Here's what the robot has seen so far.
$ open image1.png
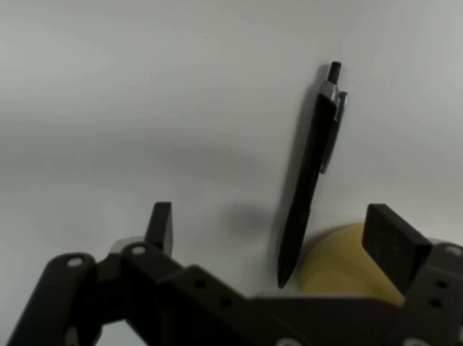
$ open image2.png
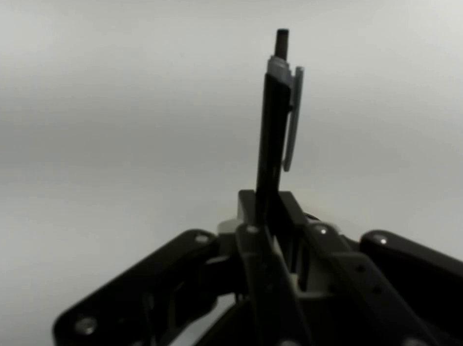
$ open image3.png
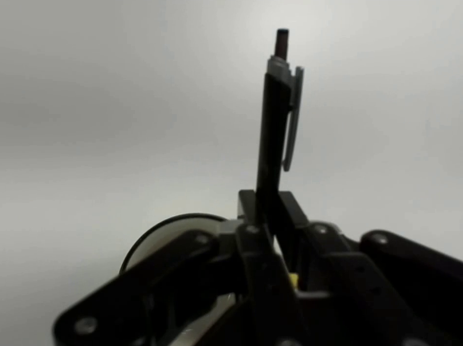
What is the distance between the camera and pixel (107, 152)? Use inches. roughly 12.1 in
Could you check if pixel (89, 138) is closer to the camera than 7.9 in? no
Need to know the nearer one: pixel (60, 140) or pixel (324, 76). pixel (60, 140)
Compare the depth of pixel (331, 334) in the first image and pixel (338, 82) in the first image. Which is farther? pixel (338, 82) in the first image
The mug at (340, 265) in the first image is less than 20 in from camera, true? yes
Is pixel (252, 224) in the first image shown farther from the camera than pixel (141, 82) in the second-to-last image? no
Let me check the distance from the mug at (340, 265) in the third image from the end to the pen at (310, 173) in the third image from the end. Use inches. roughly 2.1 in
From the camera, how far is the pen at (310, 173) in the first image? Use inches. roughly 8.4 in
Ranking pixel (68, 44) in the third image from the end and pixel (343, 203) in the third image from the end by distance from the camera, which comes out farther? pixel (343, 203) in the third image from the end
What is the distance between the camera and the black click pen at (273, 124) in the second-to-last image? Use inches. roughly 6.7 in
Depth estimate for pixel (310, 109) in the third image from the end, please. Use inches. roughly 8.0 in
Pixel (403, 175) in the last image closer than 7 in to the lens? no
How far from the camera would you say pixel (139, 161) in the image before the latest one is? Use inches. roughly 14.9 in
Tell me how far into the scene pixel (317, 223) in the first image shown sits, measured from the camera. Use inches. roughly 9.1 in
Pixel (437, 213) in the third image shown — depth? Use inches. roughly 14.6 in
